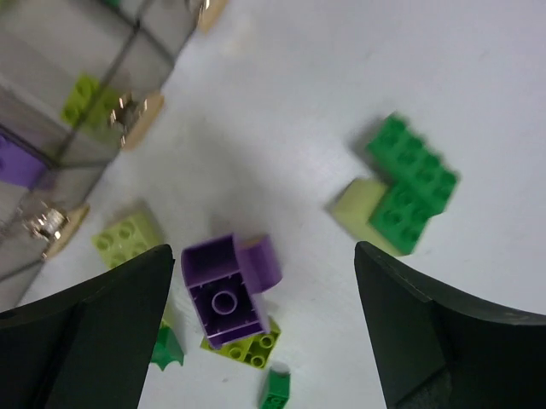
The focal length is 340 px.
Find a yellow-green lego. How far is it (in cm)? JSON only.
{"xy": [133, 236], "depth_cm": 21.2}
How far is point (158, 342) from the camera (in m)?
0.22
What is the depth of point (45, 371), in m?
0.07
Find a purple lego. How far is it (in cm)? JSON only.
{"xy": [226, 274], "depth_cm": 17.5}
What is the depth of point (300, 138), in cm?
22.6
